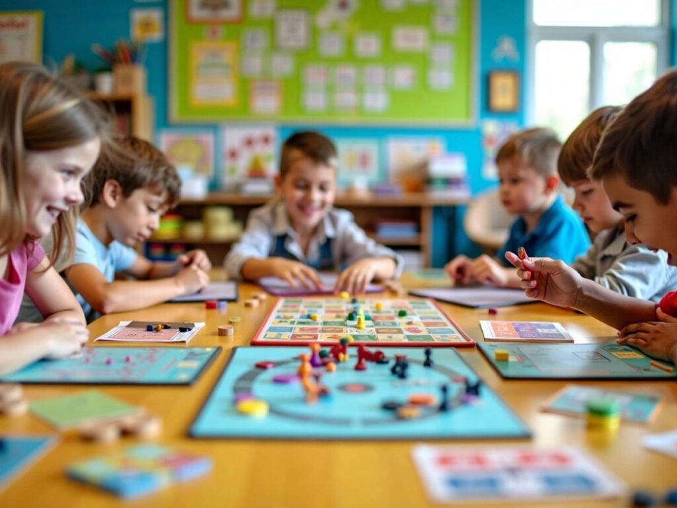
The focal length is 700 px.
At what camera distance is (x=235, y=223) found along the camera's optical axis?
4.17 m

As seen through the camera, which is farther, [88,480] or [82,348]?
[82,348]

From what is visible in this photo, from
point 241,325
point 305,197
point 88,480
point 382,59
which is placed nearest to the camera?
point 88,480

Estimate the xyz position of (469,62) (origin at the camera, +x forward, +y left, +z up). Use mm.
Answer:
(4324, -811, 1188)

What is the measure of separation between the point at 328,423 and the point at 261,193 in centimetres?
346

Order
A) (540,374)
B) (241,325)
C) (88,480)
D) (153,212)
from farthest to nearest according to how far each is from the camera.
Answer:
(153,212), (241,325), (540,374), (88,480)

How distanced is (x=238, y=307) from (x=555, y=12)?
149 inches

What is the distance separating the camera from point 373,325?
47.9 inches

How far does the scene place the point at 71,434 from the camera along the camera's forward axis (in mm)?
673

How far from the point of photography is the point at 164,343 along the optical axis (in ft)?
3.52

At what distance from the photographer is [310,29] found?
430cm

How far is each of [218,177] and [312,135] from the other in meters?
2.32

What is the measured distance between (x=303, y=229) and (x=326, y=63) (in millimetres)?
2400

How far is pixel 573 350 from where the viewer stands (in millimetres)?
1031

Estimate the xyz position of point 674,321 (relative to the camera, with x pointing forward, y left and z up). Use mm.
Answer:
(1098, -529, -106)

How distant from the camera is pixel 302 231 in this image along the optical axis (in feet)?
7.27

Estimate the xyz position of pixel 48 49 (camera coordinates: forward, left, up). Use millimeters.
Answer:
(4387, 1826, 1285)

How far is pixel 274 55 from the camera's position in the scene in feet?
14.2

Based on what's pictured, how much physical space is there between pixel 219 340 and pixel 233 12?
3616 mm

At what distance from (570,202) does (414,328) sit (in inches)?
35.7

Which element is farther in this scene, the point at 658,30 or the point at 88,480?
the point at 658,30

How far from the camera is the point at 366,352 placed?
94 cm
